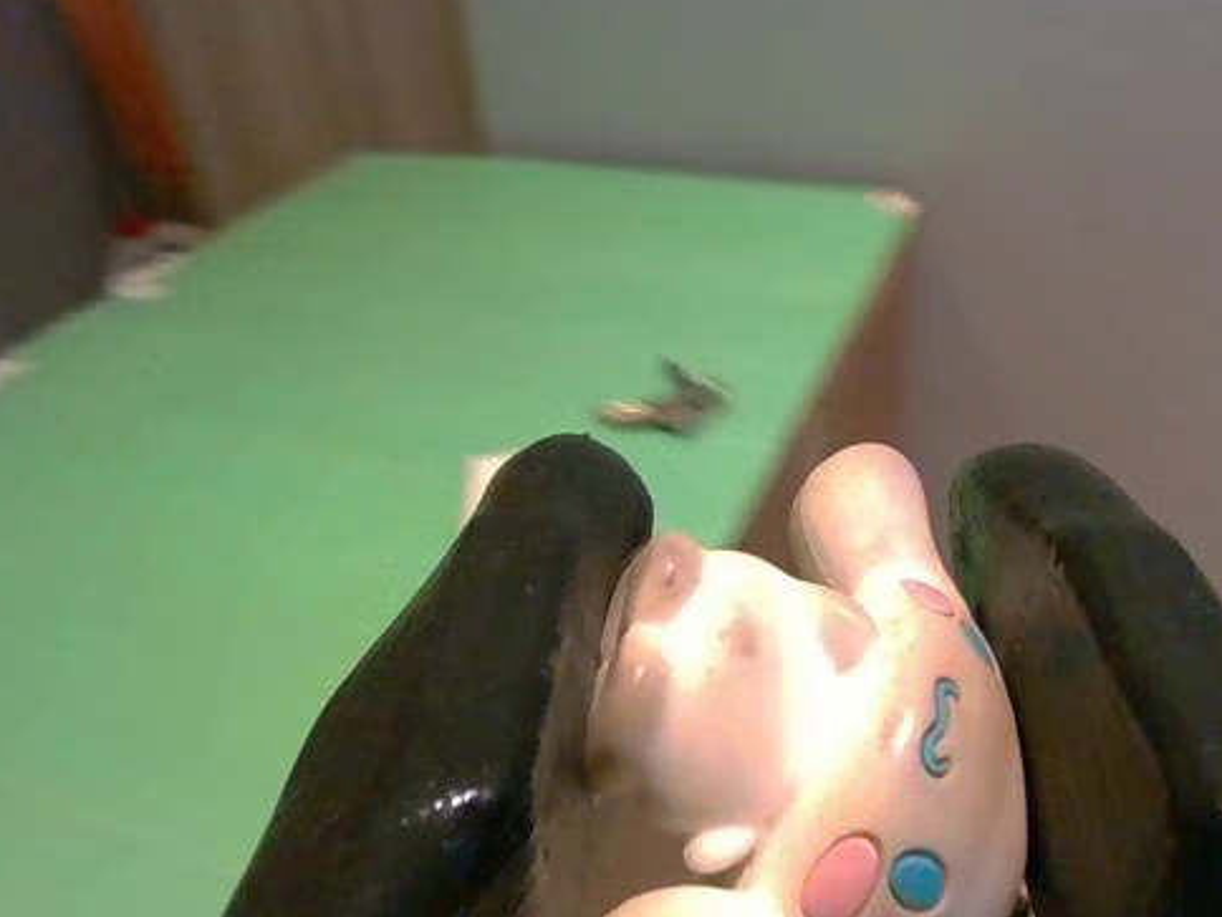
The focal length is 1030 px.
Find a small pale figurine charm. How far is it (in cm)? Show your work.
Position in the image: (816, 733)
Endpoints: (592, 722), (1013, 722)
Size in pixels = 1013 - 592 = 421 px
Physical size ≈ 3.1 cm
Distance from the camera = focal length × physical size / size in pixels = 1030 × 3.1 / 421 = 7.6 cm
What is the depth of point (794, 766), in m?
0.073
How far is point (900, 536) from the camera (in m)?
0.095
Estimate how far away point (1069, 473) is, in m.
0.086
